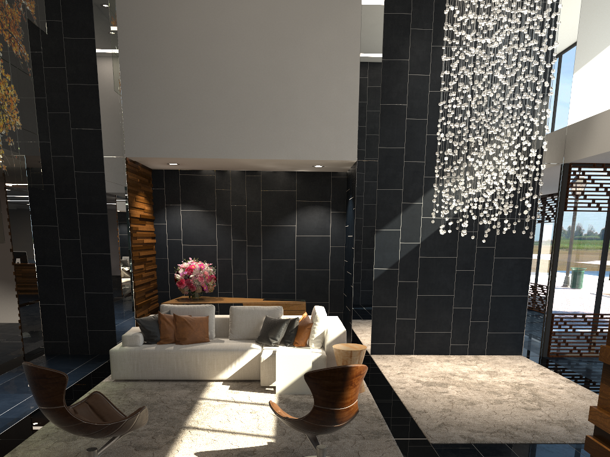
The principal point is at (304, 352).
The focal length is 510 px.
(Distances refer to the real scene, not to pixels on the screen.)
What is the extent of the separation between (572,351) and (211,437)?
5.89m

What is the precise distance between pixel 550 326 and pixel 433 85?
3859 millimetres

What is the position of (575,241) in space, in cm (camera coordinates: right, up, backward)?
(396, 161, -752)

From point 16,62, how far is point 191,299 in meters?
3.90

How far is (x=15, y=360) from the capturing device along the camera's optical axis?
7.23 meters

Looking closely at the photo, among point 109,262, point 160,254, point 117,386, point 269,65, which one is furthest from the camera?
point 160,254

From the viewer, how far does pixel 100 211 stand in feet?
23.7

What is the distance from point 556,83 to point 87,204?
22.0ft

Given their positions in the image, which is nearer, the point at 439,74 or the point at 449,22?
the point at 449,22

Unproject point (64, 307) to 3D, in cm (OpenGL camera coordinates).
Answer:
(-353, 65, -752)

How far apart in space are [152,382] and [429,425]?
10.9 ft

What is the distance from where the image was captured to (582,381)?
6481 millimetres

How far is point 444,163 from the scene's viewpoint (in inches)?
285

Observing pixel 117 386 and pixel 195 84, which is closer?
pixel 117 386

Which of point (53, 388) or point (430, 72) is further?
point (430, 72)

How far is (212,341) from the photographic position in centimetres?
659

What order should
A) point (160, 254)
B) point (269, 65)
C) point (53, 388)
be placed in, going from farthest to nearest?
1. point (160, 254)
2. point (269, 65)
3. point (53, 388)

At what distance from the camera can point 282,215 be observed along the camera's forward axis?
8.57 metres

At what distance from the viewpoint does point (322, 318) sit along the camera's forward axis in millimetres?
6139

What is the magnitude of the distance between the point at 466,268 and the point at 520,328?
1.26 metres

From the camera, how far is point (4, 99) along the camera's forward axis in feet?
16.0

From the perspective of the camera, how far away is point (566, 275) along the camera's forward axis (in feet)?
25.0

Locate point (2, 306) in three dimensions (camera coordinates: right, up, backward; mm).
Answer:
(-6042, 911, -10246)
